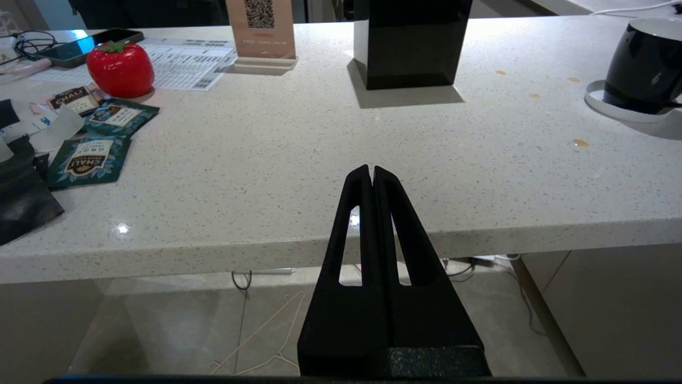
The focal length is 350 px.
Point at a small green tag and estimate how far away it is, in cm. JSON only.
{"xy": [91, 156], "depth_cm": 37.8}
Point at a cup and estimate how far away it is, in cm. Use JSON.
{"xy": [642, 88], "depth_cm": 42.4}
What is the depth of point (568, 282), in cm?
99.7
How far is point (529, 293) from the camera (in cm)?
119.9
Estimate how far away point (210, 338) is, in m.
1.119
